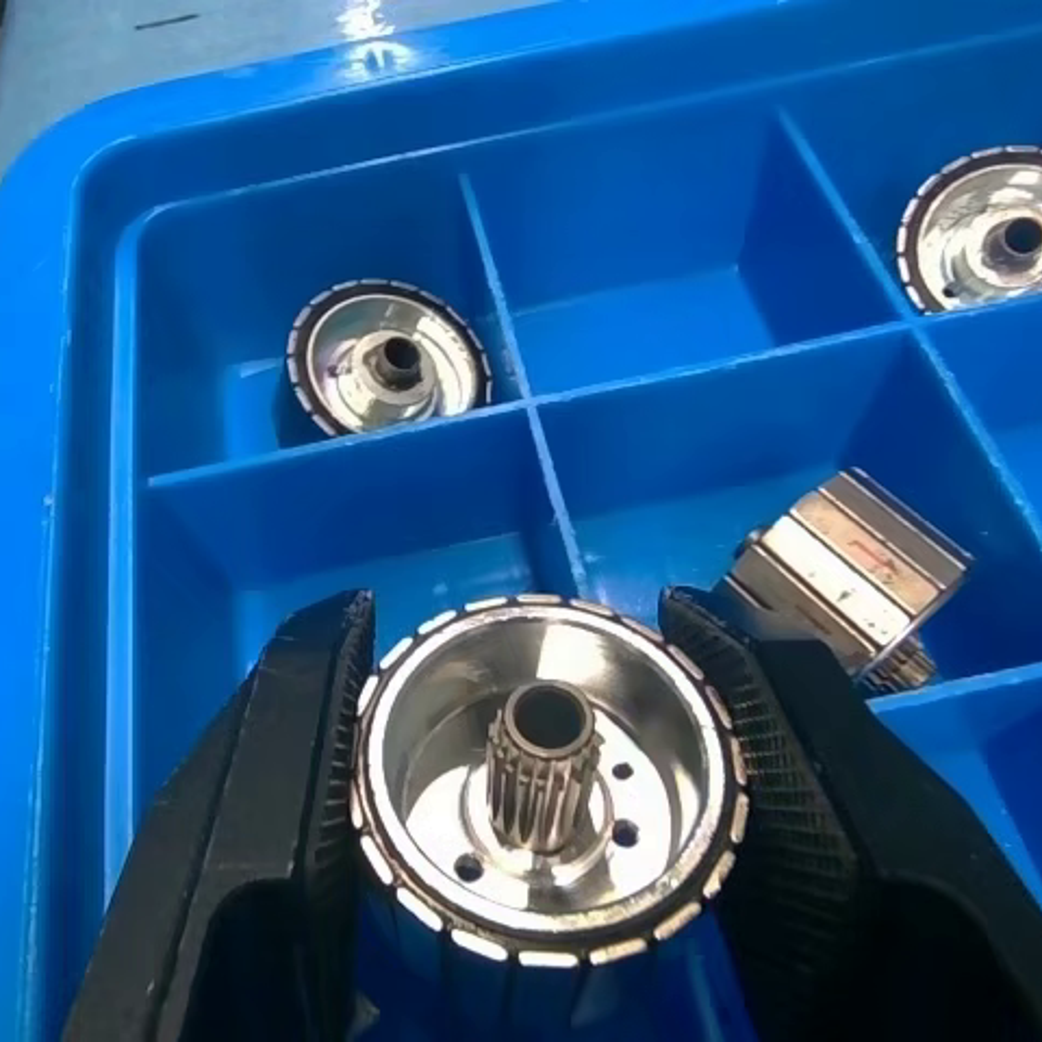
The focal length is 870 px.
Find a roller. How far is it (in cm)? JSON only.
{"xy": [545, 780], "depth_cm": 7.3}
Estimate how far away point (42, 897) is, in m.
0.083
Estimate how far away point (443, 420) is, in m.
0.122
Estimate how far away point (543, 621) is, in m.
0.089
